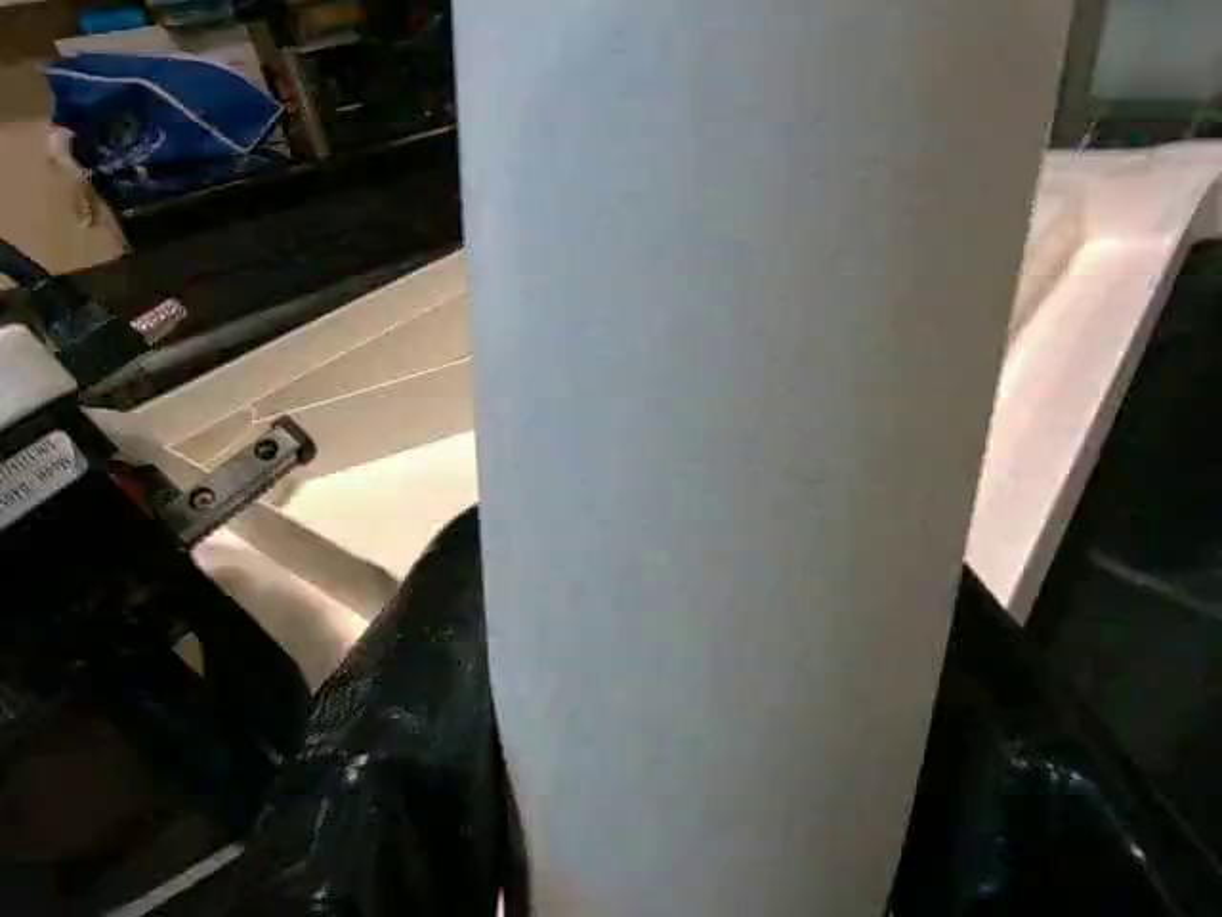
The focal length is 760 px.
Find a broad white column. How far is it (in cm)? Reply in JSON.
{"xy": [764, 442], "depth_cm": 5.6}
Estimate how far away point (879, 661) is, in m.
0.064
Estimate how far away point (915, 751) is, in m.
0.071
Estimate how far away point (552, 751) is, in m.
0.069
